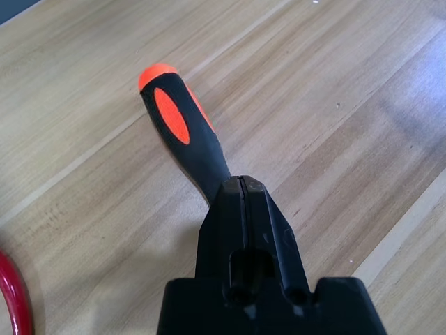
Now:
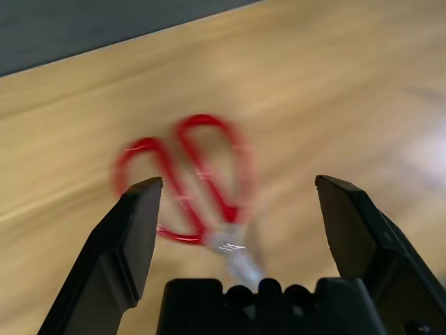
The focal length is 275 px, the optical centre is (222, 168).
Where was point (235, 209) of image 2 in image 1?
out of view
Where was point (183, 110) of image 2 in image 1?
out of view
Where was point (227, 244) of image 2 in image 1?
out of view
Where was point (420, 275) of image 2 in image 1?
on the gripper
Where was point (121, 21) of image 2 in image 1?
out of view
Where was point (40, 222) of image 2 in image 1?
out of view
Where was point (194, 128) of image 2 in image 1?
out of view
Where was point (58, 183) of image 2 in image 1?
out of view
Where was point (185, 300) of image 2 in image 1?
on the gripper
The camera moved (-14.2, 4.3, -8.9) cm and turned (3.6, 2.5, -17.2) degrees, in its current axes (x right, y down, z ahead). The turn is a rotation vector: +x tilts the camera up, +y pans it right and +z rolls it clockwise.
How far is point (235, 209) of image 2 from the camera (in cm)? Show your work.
In image 1: out of view, so can't triangulate
Estimated depth ≈ 19.7 cm
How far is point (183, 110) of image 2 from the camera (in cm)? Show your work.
In image 1: out of view, so can't triangulate
Estimated depth ≈ 21.1 cm
